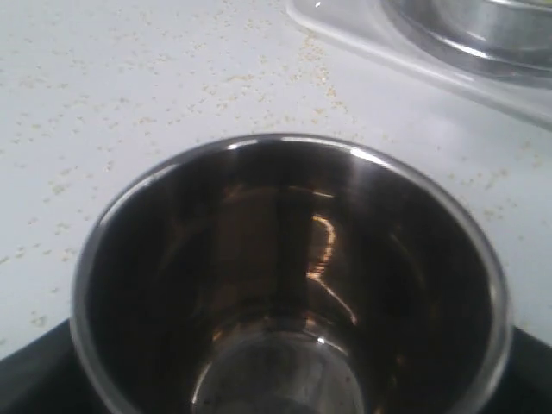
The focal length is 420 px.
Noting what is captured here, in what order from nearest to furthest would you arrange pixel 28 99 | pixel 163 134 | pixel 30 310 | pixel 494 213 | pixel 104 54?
pixel 30 310 → pixel 494 213 → pixel 163 134 → pixel 28 99 → pixel 104 54

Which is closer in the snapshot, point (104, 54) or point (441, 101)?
point (441, 101)

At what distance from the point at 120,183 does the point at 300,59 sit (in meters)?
0.125

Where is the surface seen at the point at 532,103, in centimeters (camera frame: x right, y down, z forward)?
(12.4, -4.0, 20.7)

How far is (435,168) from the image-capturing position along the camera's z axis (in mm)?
193

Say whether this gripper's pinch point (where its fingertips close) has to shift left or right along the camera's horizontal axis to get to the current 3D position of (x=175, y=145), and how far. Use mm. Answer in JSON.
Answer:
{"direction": "left", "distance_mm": 50}

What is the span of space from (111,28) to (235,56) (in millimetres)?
88

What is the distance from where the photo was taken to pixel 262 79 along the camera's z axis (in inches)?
9.33

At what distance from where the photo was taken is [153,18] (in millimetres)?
280

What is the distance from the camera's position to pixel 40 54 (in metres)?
0.258

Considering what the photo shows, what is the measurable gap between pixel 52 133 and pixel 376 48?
176 millimetres

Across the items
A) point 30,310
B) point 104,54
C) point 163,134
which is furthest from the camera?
point 104,54

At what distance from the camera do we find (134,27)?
274 mm

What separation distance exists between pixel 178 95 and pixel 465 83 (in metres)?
0.150

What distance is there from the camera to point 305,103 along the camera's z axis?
0.732 feet

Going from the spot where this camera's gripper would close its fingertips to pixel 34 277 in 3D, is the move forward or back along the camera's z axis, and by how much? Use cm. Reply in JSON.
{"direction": "forward", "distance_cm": 4.5}

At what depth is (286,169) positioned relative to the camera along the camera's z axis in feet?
0.352

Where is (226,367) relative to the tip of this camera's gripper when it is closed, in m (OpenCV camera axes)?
(-0.010, -0.002, -0.048)

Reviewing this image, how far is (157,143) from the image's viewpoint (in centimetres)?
20.8

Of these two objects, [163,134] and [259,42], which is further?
[259,42]

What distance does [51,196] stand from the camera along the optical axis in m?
0.190

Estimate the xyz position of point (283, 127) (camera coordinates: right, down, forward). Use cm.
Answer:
(0.4, -3.0, 21.2)

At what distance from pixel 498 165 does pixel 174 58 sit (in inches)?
7.20

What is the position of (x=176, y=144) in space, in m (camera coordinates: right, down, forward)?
(-0.048, -0.021, 0.207)

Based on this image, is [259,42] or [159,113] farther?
[259,42]

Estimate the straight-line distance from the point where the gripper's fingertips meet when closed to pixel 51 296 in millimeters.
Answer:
94

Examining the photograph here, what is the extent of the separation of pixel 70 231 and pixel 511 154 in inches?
7.76
